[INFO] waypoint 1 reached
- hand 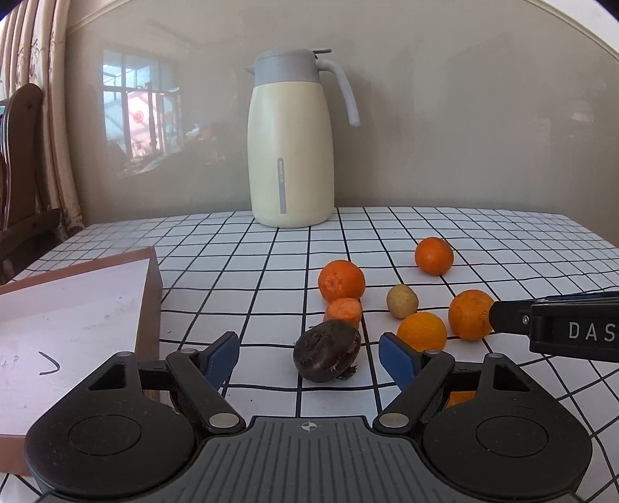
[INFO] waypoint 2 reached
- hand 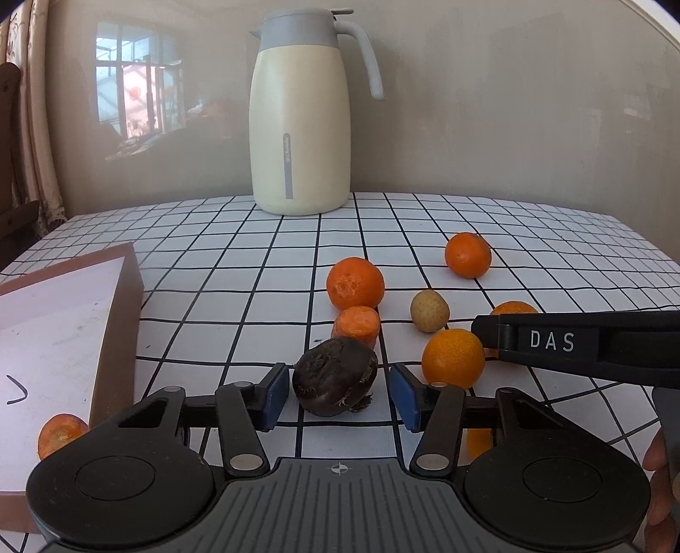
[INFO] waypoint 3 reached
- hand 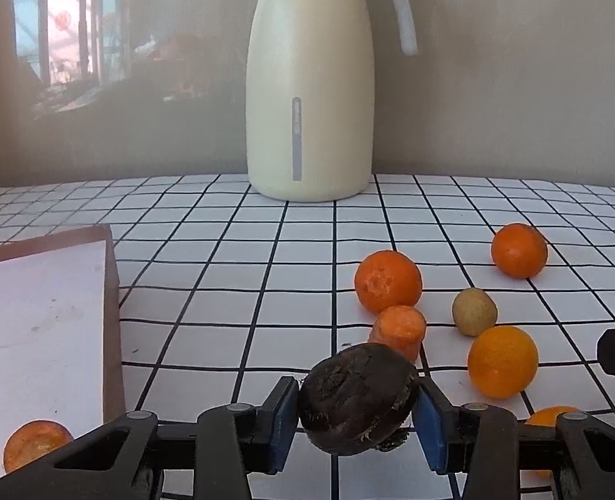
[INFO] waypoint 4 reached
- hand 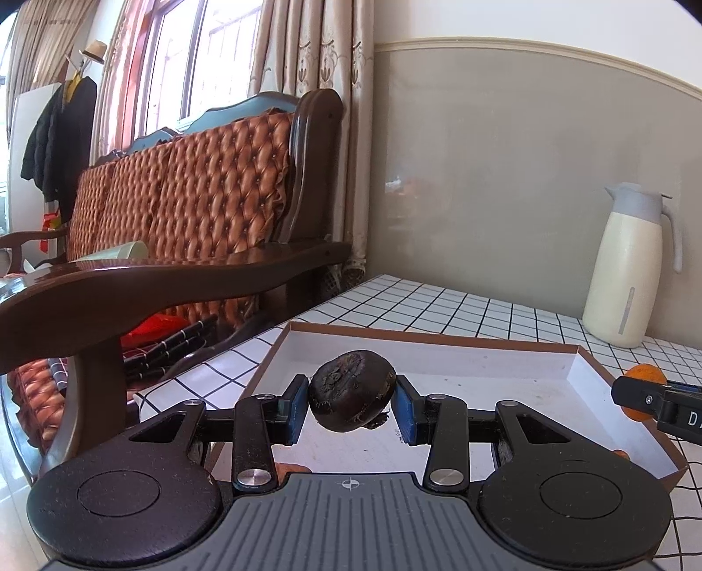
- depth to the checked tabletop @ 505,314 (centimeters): 52.2
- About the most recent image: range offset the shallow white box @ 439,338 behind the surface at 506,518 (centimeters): 27.4
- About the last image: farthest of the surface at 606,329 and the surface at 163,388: surface at 606,329
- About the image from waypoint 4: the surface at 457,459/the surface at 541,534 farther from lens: surface at 457,459
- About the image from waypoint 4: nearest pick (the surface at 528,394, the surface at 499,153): surface at 528,394
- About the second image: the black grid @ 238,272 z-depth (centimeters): 26.9
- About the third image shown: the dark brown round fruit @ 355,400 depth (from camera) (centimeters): 12.5
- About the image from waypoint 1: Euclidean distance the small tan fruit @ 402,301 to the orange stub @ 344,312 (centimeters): 5.1
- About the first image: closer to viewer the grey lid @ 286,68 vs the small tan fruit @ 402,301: small tan fruit
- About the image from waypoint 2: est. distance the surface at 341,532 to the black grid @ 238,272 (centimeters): 25.1
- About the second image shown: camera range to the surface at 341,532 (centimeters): 4.2
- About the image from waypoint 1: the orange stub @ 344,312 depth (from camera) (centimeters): 19.5
